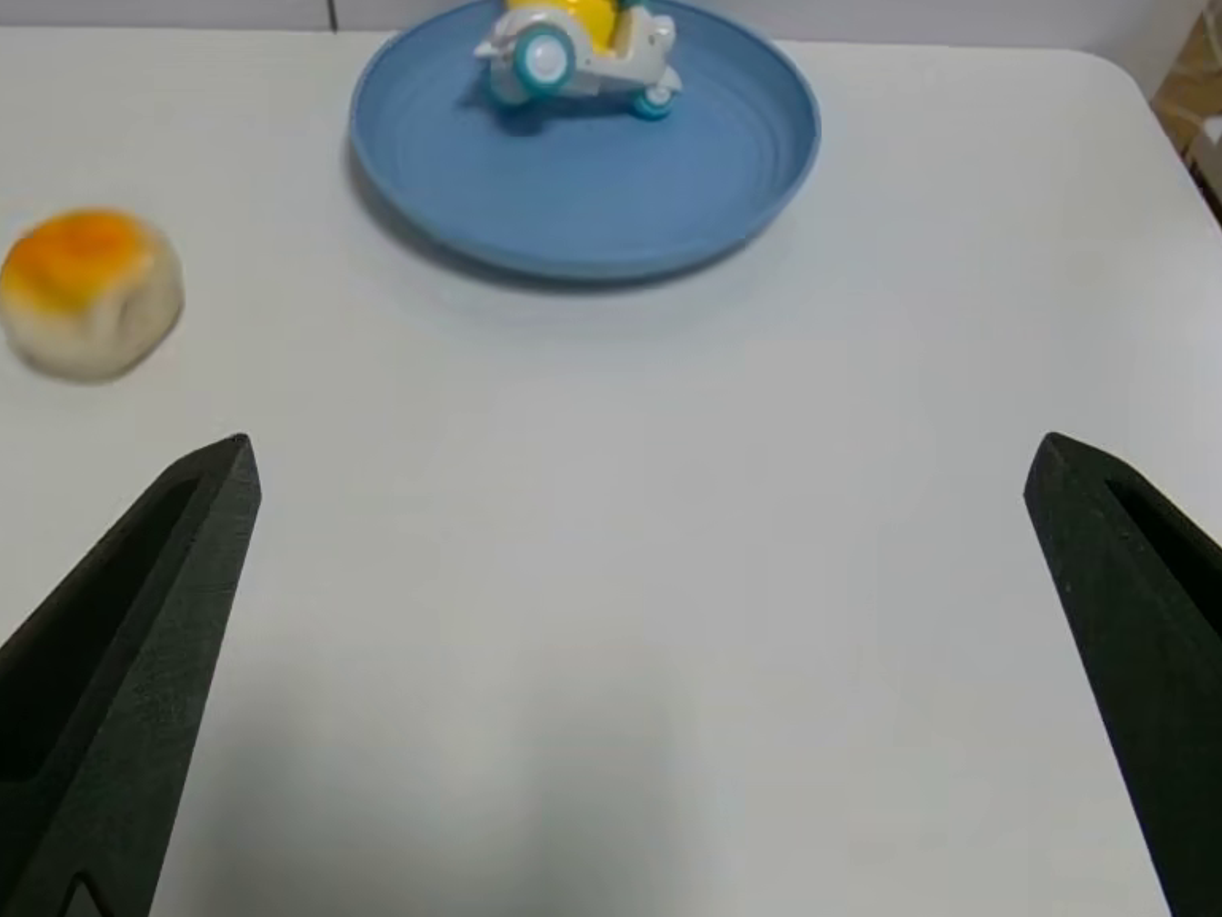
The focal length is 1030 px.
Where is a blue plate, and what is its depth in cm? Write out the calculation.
Position in the image: (560, 189)
Edges: (351, 136), (817, 144)
Apparent span = sqrt((817 - 351)^2 + (144 - 136)^2) = 466 px
True span ≈ 19.7 cm
Distance = focal length * true span / apparent span = 1030 * 19.7 / 466 = 43.5 cm
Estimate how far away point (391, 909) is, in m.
0.270
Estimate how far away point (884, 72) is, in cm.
51.3
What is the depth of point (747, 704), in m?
0.307
